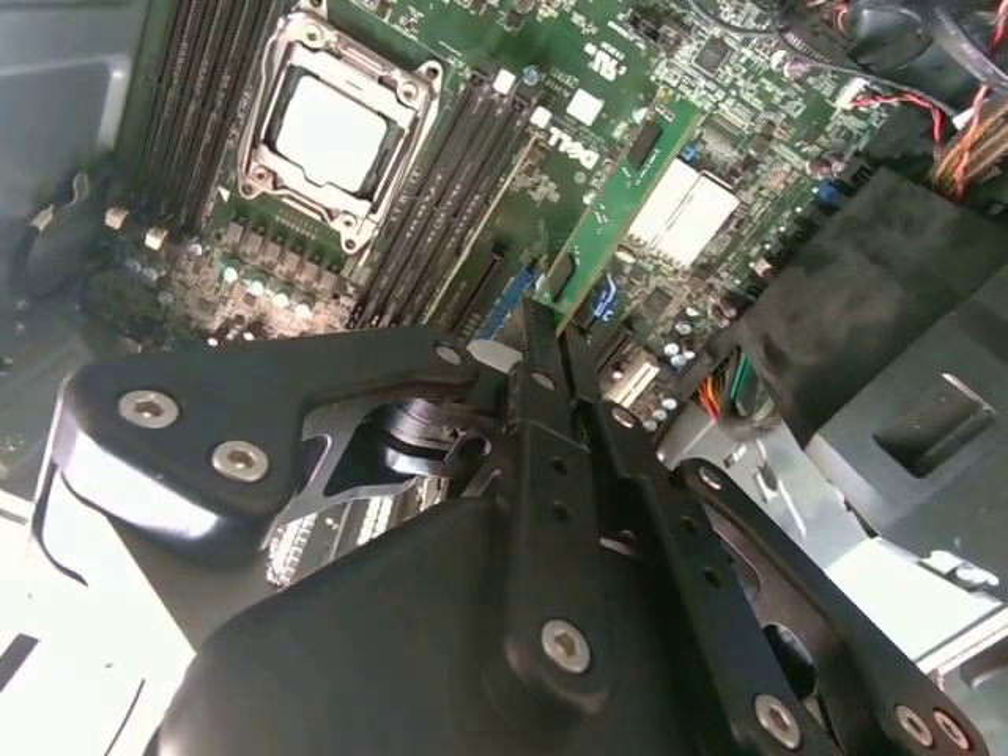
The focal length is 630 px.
A gripper sweeps horizontally across the image from the left edge to the right edge. Which does it pass first, the green strip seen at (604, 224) or the CPU socket?
A. the green strip
B. the CPU socket
B. the CPU socket

Suppose you stand behind the camera facing the same way. Which shoulder, left or right, is the CPU socket closer to?
A. left
B. right
A. left

If both were identical tools, which would look larger to this wrist camera, the green strip or the CPU socket?
A. the CPU socket
B. the green strip
B. the green strip

If the CPU socket is ranked as more distant from the camera than the green strip, is that ranking correct or wrong?
A. correct
B. wrong
A. correct

